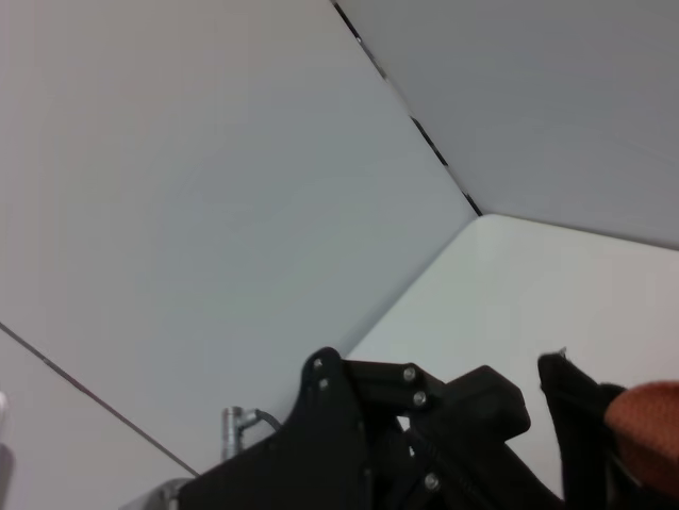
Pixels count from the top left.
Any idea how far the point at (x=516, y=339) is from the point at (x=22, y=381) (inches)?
Approximately 16.4 inches.
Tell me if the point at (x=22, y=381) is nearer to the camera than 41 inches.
Yes
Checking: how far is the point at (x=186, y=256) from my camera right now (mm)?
About 589 millimeters.
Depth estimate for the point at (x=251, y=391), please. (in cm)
It's roughly 64.7 centimeters from the lens.
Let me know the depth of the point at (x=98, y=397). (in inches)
About 22.9 inches from the camera.
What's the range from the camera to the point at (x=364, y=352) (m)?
Its depth is about 0.652 meters.
